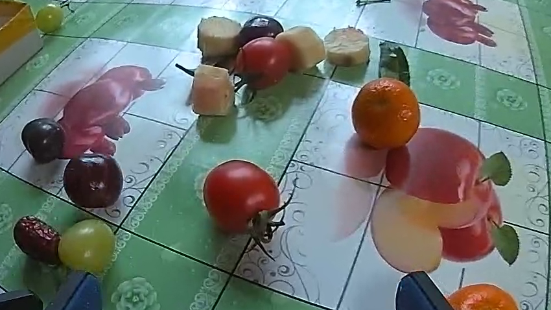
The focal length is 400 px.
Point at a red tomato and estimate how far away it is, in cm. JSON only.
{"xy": [237, 189], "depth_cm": 16.4}
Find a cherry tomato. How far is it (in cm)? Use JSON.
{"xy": [262, 63], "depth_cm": 22.2}
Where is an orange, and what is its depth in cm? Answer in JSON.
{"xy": [385, 113], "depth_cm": 18.3}
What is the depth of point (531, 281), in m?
0.144
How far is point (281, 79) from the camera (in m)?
0.229
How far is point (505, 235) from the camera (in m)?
0.161
